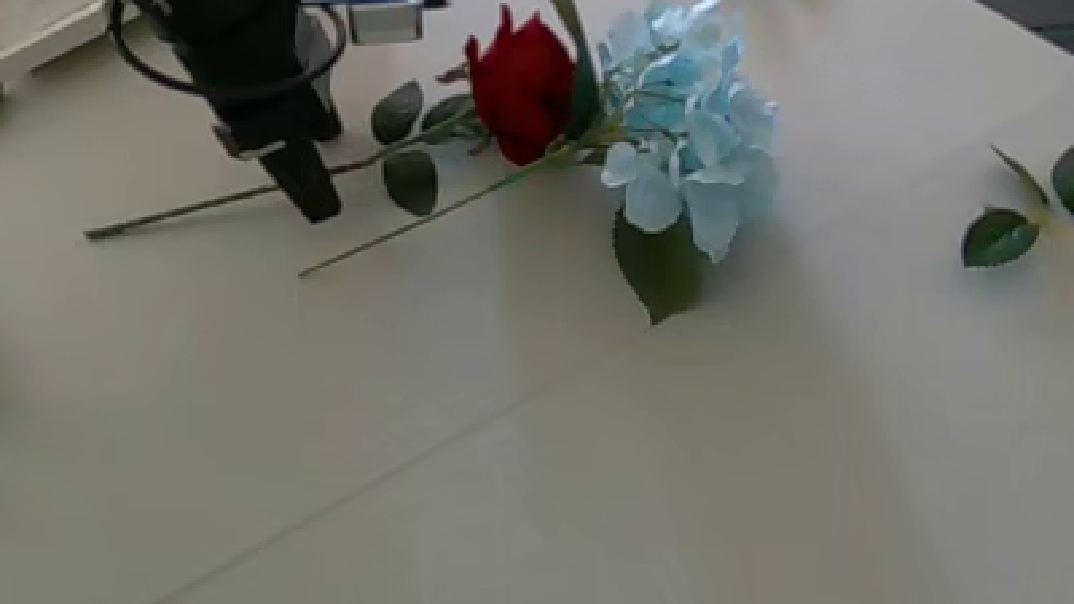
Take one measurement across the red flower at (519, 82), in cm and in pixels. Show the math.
Real span ≈ 6.2 cm
Opposite edges: (477, 111), (567, 51)
Span in pixels = sqrt((567 - 477)^2 + (111 - 51)^2) = 108 px
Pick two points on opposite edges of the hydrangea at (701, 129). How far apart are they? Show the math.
Real span ≈ 8.1 cm
Opposite edges: (615, 132), (770, 128)
Span in pixels = sqrt((770 - 615)^2 + (132 - 128)^2) = 155 px
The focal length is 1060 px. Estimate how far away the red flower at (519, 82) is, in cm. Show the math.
Distance = focal length * real span / span in pixels = 1060 * 6.2 / 108 = 60.9 cm
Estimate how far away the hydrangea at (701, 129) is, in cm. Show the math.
Distance = focal length * real span / span in pixels = 1060 * 8.1 / 155 = 55.4 cm
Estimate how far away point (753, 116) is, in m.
0.549
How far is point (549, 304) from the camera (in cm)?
57.1
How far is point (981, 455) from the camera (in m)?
0.457
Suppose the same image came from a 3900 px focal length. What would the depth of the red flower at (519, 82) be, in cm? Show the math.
Distance = focal length * real span / span in pixels = 3900 * 6.2 / 108 = 223.9 cm
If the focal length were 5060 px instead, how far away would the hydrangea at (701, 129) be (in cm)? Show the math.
Distance = focal length * real span / span in pixels = 5060 * 8.1 / 155 = 264.4 cm
